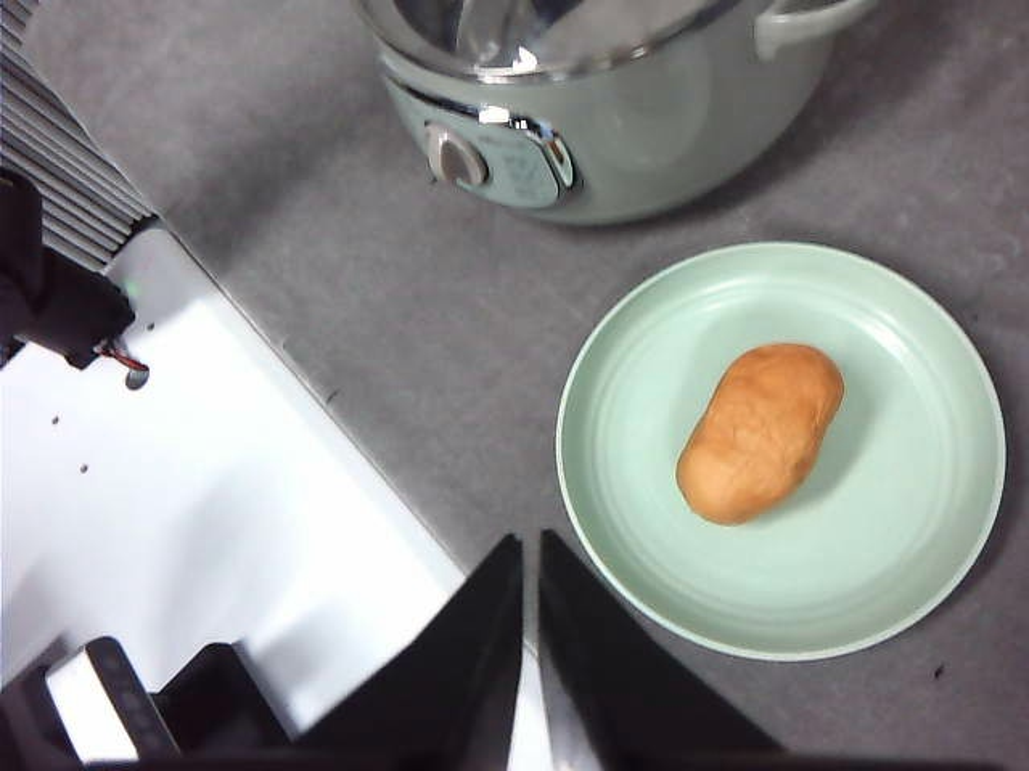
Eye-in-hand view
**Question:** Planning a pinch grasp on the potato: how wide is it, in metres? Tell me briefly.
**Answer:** 0.050m wide.

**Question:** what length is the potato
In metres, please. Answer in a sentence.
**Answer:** It measures roughly 0.090m.

